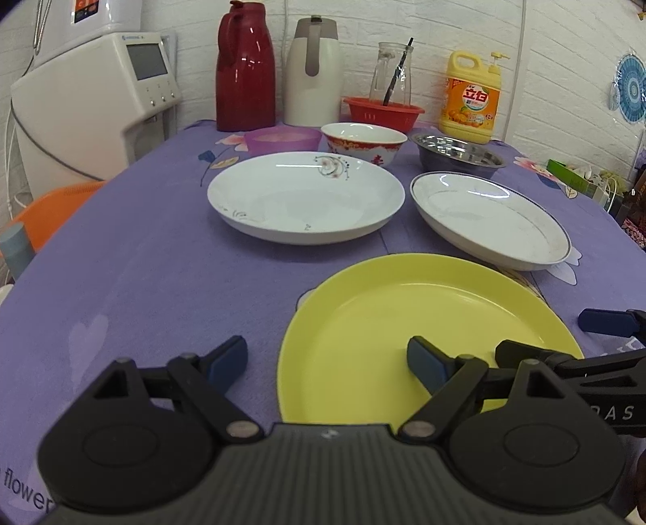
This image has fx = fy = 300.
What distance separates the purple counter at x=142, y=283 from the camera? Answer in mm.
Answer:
~185 millimetres
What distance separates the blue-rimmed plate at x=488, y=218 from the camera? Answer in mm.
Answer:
~290 millimetres
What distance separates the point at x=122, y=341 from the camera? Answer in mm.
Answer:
~146 millimetres
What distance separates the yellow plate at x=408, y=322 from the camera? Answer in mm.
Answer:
~176 millimetres
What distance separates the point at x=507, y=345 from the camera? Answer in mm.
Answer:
~141 millimetres
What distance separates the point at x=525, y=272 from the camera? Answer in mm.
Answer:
~229 millimetres
